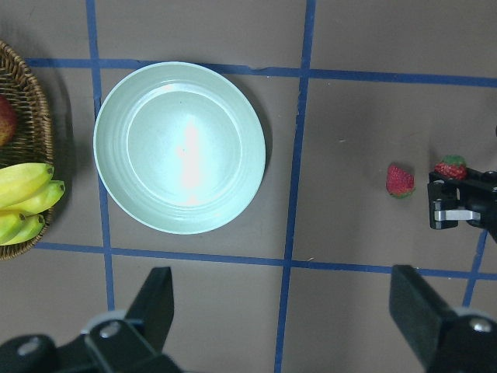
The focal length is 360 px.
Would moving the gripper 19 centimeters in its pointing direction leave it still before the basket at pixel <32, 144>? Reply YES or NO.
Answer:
YES
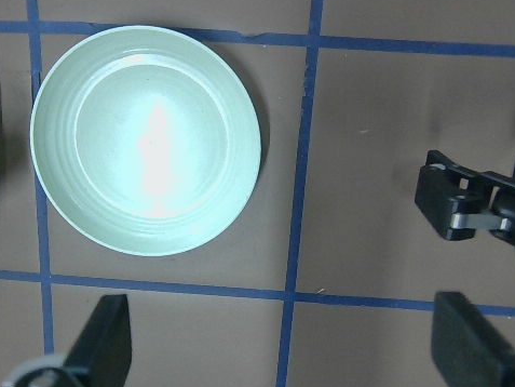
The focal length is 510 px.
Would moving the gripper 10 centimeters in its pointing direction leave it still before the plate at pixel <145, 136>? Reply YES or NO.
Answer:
YES
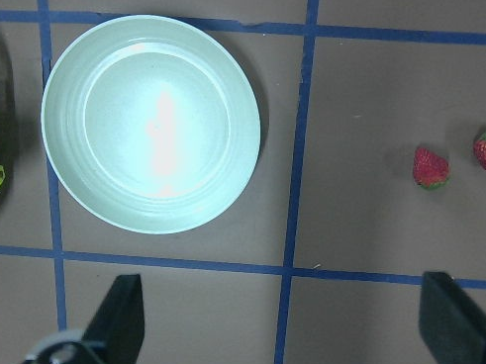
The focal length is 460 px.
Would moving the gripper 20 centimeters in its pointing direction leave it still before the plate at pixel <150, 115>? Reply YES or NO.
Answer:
YES
